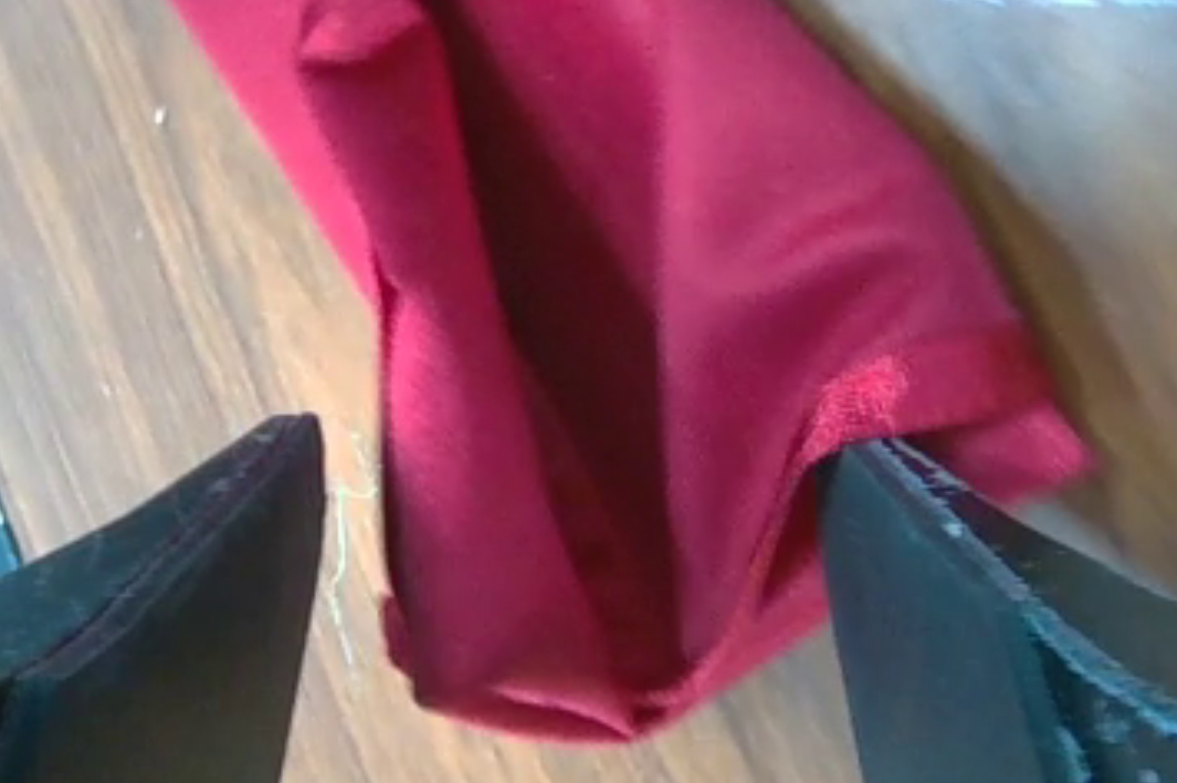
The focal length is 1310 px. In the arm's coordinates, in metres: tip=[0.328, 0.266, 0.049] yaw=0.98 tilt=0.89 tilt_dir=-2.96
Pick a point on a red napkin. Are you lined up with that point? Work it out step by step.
Red napkin: pixel (664, 273)
Going straight down, the gripper lands at: (654, 401)
Offset right in the picture ≈ 0.000 m
Offset up in the picture ≈ 0.017 m
Picture right, in the arm's axes = (cos(yaw), sin(yaw)) = (cos(0.98), sin(0.98)) = (0.557, 0.830)
Picture up, in the arm's axes = (-sin(yaw), cos(yaw)) = (-0.830, 0.557)
Move = offset right * picture right + offset up * picture up = 0.000 * (0.557, 0.830) + 0.017 * (-0.830, 0.557) = (-0.014, 0.009) m
Goal = tip + move = (0.328, 0.266) + (-0.014, 0.009) = (0.314, 0.275) m
Length of the move = sqrt((-0.014)^2 + 0.009^2) = 0.017 m
Lined up (within 0.02 m)? 0.017 < 0.02, so yes
